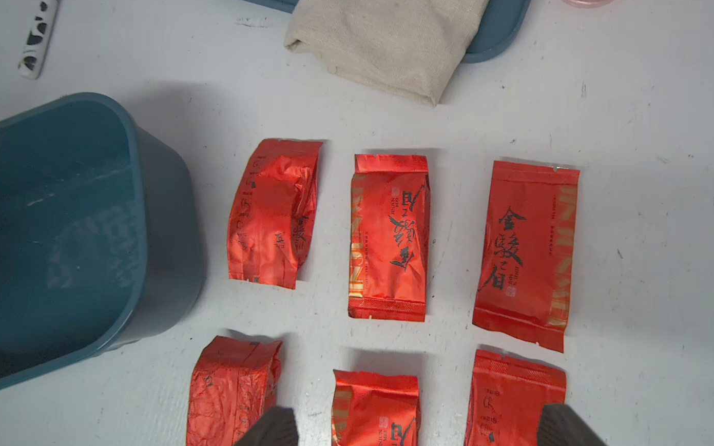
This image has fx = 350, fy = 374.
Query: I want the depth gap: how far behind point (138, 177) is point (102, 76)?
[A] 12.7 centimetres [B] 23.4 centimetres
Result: A
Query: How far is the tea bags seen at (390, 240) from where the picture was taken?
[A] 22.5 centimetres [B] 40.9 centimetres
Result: A
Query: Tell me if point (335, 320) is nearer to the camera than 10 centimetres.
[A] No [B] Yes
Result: A
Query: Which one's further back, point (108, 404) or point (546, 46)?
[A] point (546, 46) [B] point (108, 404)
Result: B
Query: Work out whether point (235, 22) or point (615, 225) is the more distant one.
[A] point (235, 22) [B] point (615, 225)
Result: A
